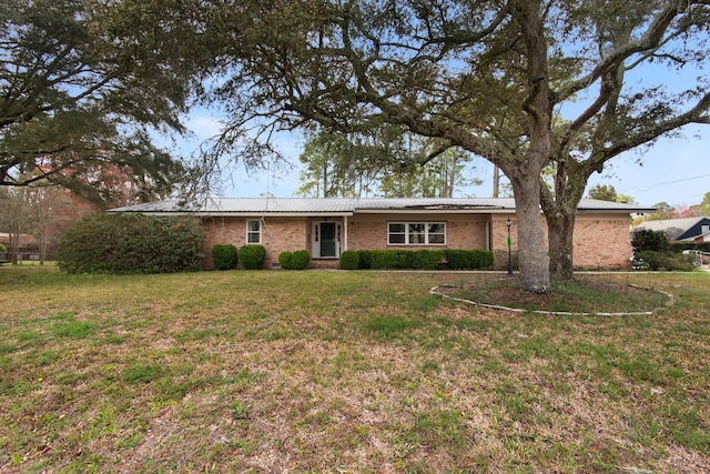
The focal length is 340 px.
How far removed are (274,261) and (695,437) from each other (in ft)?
44.4

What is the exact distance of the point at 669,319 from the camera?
17.6 feet

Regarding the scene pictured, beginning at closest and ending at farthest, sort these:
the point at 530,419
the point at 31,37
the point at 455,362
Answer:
the point at 530,419 < the point at 455,362 < the point at 31,37

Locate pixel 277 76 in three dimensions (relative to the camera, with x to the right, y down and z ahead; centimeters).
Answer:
(-130, -271, 566)

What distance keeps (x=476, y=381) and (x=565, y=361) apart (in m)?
1.20

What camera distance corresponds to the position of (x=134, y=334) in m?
4.55

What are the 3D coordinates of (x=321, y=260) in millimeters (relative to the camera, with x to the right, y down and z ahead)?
(-1553, 1069, 15391)

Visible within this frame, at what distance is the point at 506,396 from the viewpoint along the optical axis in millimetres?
2871

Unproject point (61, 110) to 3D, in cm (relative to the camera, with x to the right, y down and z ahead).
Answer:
(-733, -316, 838)

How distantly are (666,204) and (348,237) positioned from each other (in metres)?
57.0

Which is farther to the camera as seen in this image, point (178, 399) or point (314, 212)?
point (314, 212)

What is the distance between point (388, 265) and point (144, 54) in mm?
10989

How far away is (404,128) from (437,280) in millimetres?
4930

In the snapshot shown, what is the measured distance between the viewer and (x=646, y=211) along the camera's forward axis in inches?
539

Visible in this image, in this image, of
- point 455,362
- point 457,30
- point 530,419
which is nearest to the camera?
point 530,419

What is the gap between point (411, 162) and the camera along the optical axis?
7.99m

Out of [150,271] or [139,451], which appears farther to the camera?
[150,271]

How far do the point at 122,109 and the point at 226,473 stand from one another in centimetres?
1094

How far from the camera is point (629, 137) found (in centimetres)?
769

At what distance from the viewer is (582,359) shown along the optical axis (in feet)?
12.0

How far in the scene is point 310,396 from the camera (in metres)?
2.88

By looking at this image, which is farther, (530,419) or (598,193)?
(598,193)

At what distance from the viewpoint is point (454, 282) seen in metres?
9.33
